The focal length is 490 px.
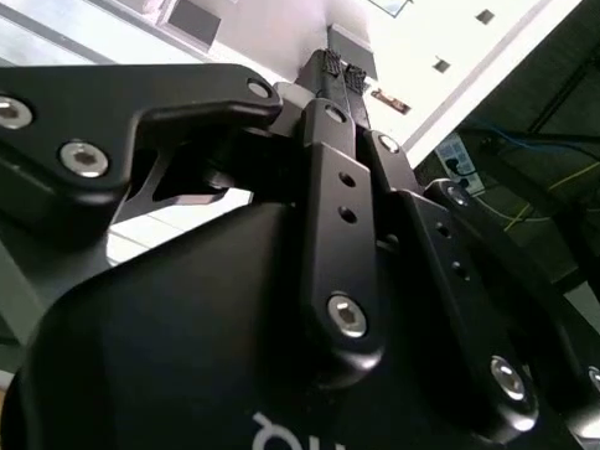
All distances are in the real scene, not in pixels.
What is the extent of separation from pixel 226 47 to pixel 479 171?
1.241 m

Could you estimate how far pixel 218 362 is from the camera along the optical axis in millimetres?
65

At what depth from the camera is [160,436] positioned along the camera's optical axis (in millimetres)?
55

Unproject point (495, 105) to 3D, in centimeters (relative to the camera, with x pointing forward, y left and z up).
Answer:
(126.5, -50.5, 30.9)

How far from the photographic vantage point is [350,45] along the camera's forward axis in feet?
1.001

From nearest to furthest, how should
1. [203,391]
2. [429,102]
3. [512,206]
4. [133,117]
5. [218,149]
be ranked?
[203,391] < [133,117] < [218,149] < [429,102] < [512,206]

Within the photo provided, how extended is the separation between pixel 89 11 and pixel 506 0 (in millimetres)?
263

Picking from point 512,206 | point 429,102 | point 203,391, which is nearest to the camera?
point 203,391

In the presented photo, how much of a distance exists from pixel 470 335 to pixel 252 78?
75 millimetres

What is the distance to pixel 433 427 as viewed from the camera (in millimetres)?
76

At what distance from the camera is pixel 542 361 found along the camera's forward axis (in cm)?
10.5

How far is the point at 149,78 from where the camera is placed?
3.74 inches

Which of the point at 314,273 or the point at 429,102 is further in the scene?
the point at 429,102

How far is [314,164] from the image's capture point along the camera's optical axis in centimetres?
10.0

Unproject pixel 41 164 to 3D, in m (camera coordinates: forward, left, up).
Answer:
(0.067, 0.036, 0.009)

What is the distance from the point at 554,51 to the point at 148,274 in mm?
1339

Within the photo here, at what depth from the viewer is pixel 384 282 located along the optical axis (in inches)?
3.76

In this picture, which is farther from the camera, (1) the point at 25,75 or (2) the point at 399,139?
(2) the point at 399,139

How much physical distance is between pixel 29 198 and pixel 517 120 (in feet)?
4.595

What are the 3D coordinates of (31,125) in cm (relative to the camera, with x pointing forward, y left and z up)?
(7.1, 4.0, 1.5)

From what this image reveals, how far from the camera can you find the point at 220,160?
0.380 feet

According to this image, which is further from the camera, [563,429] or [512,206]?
[512,206]
